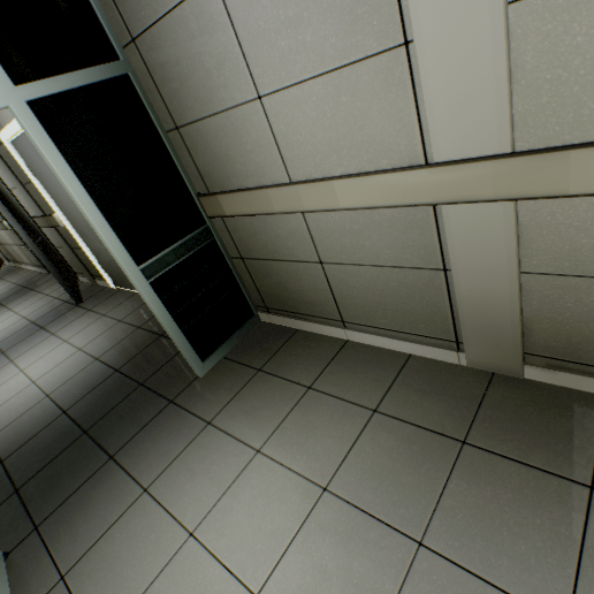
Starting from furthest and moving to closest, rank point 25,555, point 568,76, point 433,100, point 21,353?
point 21,353, point 25,555, point 433,100, point 568,76

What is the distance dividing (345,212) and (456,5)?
0.98 metres

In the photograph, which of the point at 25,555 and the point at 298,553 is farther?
the point at 25,555

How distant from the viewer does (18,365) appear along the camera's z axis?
445 cm

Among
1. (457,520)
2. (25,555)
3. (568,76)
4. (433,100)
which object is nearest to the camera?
(568,76)

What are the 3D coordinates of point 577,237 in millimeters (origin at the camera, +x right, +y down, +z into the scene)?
(1071, -226, 1332)

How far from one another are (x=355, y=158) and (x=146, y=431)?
89.0 inches

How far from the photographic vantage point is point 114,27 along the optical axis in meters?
2.25

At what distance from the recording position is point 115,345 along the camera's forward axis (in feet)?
13.0

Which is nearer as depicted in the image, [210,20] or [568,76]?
[568,76]

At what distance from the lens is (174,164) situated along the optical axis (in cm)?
264

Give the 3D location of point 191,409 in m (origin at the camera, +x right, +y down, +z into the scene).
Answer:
(-0.73, 0.80, 2.66)

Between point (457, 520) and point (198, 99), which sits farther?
point (198, 99)

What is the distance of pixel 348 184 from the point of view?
1.80 metres

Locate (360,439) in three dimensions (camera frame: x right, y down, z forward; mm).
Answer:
(347, 758, 1932)

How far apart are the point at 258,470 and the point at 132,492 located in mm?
809

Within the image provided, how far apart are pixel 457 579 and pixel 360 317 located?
1458 mm

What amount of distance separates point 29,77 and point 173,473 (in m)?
2.30

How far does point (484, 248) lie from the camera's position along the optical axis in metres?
1.57

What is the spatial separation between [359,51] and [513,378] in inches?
67.8

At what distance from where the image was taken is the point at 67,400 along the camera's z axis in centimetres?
340

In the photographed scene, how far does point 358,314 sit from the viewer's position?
95.7 inches

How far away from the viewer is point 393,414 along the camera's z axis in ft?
6.49
